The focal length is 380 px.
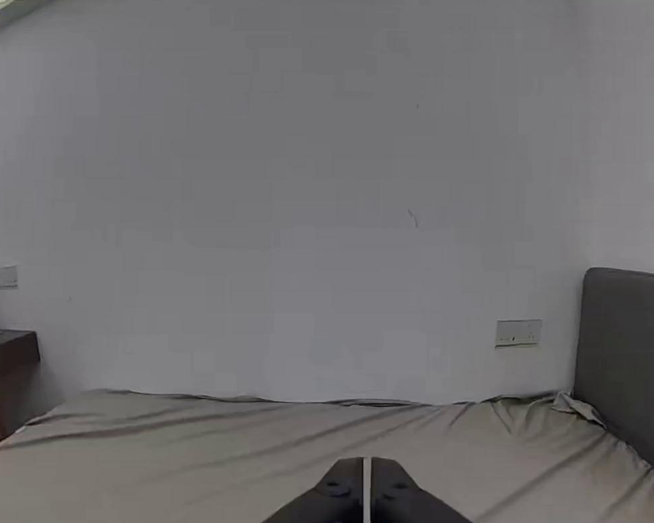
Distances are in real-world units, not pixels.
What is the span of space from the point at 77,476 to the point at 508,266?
147.8 cm

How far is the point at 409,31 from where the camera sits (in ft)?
3.95

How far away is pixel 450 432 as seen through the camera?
1.03 meters

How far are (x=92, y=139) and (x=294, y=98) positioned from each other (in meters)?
0.83

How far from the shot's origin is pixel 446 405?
4.041 feet

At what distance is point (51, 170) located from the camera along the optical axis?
134.2 cm

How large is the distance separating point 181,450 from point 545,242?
1.36 m

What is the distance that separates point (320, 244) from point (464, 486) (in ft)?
2.80

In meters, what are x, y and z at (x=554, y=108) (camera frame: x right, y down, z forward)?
(0.816, -0.593, 1.172)

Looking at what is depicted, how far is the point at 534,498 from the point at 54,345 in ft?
6.03

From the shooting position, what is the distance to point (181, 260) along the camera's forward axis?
4.295ft

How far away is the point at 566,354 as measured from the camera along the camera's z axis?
120.8cm

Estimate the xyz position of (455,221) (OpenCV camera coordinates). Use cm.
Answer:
(42.8, -14.1, 122.7)

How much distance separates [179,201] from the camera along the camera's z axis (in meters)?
1.30

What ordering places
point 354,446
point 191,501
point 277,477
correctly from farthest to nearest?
point 354,446 > point 277,477 > point 191,501

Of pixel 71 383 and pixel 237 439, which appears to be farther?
pixel 71 383

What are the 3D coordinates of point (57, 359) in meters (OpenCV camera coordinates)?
(-1.210, 0.392, 1.388)

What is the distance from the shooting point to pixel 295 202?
1.27 meters

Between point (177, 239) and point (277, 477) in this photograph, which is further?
point (177, 239)

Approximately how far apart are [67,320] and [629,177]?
217.0 cm

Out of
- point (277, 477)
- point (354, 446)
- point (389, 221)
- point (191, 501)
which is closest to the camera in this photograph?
point (191, 501)

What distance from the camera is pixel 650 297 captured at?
2.571ft

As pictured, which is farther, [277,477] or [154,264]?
[154,264]
